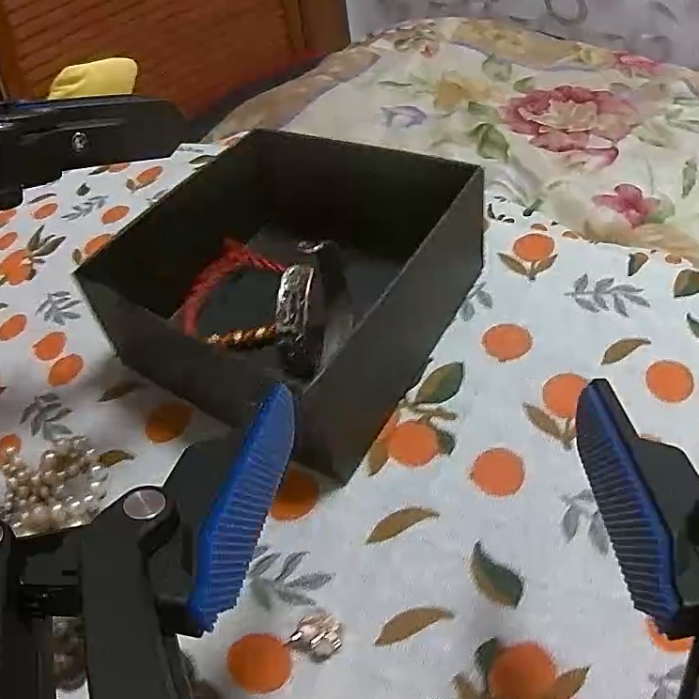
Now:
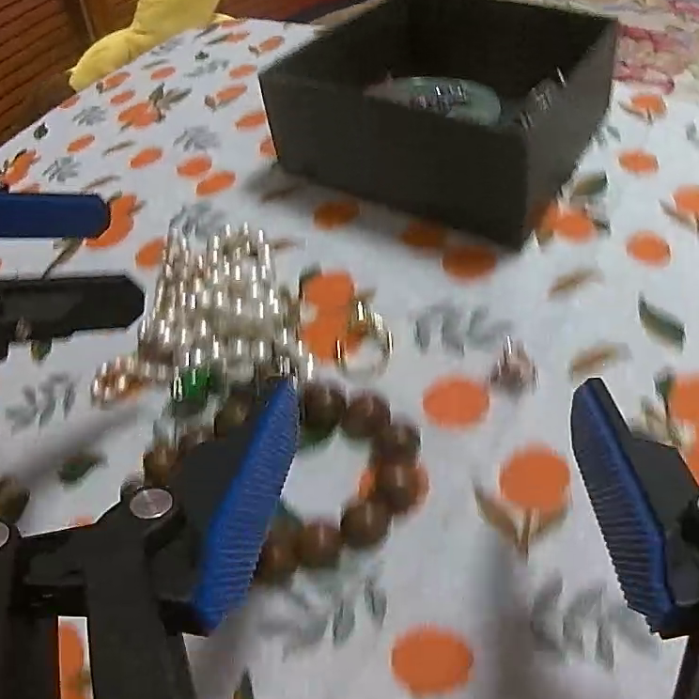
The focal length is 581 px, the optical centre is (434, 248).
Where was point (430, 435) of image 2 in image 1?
[234, 695]
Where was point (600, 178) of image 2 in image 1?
[455, 373]
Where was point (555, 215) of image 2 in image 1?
[394, 429]
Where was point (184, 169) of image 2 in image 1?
[41, 348]
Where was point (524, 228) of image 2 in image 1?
[349, 458]
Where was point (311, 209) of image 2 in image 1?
[144, 417]
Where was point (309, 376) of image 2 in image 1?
hidden
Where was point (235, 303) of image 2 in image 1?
hidden
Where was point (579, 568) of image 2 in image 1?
out of view
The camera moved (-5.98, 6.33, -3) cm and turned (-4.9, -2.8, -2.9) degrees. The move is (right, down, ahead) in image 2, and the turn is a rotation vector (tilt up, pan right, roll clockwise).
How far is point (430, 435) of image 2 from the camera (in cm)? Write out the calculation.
In image 1: (234, 695)
Lens distortion: too large to triangulate
Depth by eye ≈ 17.4 cm
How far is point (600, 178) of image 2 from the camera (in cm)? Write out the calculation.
In image 1: (455, 373)
Lens distortion: small
With the camera's turn undone = (455, 373) rotated by (4.9, 2.8, 2.9) degrees = (478, 324)
Disparity in y = 324 - 178 = 146 px
Pixels from centre = 324 - 248 = 76 px
Depth = (focal length · move down - pixels from centre · move ahead) / disparity = (581 · 6.33 - 76 · (-3)) / 146 = (3677.73 - (-228)) / 146 = 3905.73 / 146 = 26.8 cm
